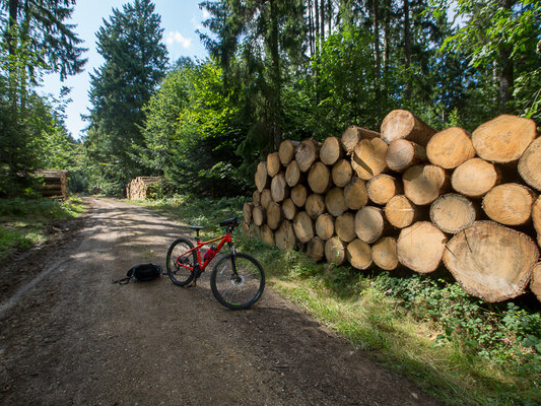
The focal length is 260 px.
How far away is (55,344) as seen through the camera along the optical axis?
9.12 feet

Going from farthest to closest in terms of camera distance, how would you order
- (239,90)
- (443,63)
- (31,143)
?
1. (443,63)
2. (31,143)
3. (239,90)

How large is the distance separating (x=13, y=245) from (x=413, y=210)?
8384 mm

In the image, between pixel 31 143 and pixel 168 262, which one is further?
pixel 31 143

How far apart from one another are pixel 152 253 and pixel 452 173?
6.01m

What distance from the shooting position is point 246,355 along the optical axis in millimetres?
2536

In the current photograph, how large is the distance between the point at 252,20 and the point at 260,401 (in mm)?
9739

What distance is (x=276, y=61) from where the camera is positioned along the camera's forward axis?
332 inches

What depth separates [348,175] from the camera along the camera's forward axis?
162 inches

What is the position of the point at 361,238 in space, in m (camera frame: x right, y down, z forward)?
(1.41, 0.53, 3.88)

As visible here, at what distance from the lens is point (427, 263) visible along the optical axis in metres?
3.09

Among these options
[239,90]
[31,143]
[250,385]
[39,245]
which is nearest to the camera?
[250,385]

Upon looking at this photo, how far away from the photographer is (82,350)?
8.71 feet

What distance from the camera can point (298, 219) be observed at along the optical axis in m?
5.19

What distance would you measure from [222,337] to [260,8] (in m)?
9.43

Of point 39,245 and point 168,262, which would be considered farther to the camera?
point 39,245

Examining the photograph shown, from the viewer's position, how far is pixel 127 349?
2642 millimetres

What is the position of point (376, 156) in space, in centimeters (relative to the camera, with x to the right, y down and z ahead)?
(157, -68, 375)

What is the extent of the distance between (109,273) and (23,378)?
273 cm

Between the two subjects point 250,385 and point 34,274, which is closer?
point 250,385

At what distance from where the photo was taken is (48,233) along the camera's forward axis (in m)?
8.08

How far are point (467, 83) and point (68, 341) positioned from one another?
3192 centimetres

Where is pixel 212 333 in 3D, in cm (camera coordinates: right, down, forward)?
(-63, 145, 290)
